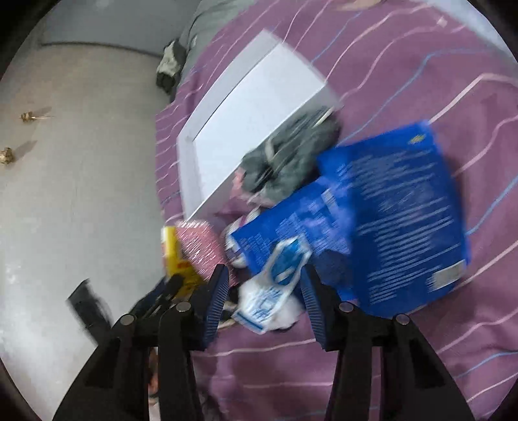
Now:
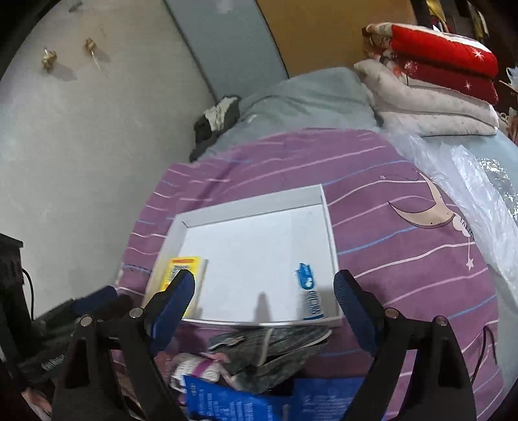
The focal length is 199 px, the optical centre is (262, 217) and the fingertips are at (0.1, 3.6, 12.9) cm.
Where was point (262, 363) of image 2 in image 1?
[273, 155]
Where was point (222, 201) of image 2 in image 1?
[201, 99]
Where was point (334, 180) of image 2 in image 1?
[277, 23]
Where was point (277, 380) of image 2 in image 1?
[298, 166]
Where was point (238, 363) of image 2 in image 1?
[254, 169]
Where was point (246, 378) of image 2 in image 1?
[272, 185]
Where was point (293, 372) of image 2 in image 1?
[311, 152]
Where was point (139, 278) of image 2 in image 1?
[175, 202]
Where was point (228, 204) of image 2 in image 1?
[205, 96]
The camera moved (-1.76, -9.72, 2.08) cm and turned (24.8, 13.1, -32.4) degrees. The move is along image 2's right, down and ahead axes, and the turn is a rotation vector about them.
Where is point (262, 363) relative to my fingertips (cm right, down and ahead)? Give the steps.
Same point in image 1: (273, 155)
Lens distortion: too large to triangulate
Depth by eye ≈ 12.4 cm
Right of the camera ≈ 0.0 cm
Down from the camera ≈ 11.3 cm
Offset = (right, down, depth) - fingertips = (0.0, 11.3, 12.4) - (0.1, 3.6, 12.9) = (-0.1, 7.7, -0.5) cm
Between the fingers? no
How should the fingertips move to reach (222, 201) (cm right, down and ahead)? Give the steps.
Same point in image 1: (201, 99)
Lens distortion: too large to triangulate
Depth by eye ≈ 35.0 cm
Right of the camera ≈ -7.2 cm
Down from the camera ≈ -2.9 cm
Offset = (right, down, depth) - fingertips = (-7.2, -2.9, 35.0) - (0.1, 3.6, 12.9) = (-7.3, -6.5, 22.1) cm
Between the fingers? no
